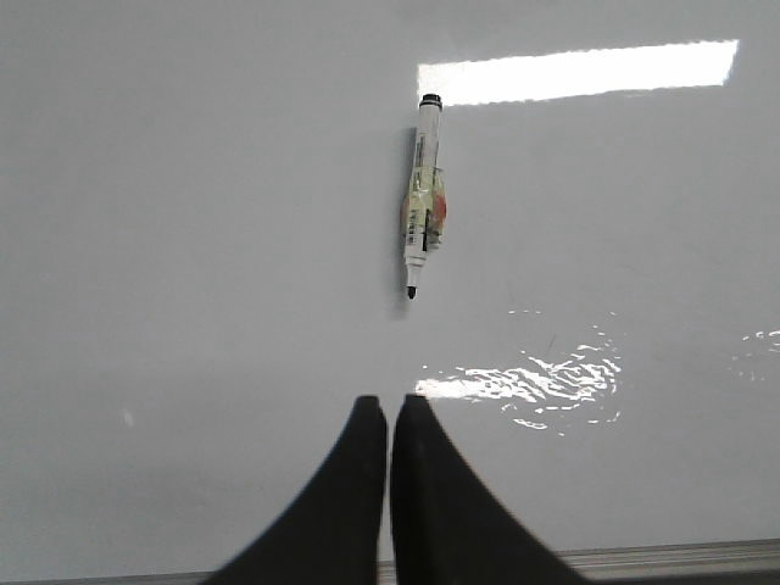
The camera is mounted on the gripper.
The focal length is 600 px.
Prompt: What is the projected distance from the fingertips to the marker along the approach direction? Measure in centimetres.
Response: 27.3 cm

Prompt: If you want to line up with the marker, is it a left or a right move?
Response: right

